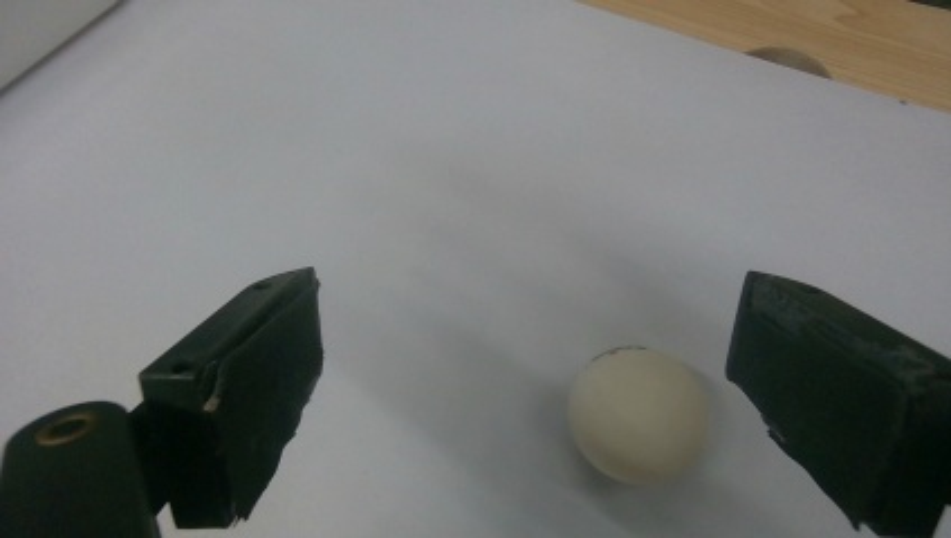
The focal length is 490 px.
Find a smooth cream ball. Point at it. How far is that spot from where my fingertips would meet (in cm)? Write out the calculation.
Where the fingertips would meet: pixel (513, 296), depth ≈ 11.2 cm
Smooth cream ball: pixel (638, 409), depth ≈ 13.3 cm
Ahead = object depth - fingertip depth = 13.3 - 11.2 = 2.1 cm
Right of the fingertips ≈ 3.6 cm
Down from the fingertips ≈ 3.2 cm
Straight-line distance = sqrt(ahead^2 + right^2 + down^2) = sqrt(2.1^2 + 3.6^2 + 3.2^2) = 5.3 cm
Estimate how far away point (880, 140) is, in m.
0.205
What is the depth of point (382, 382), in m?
0.183
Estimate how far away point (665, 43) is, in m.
0.245
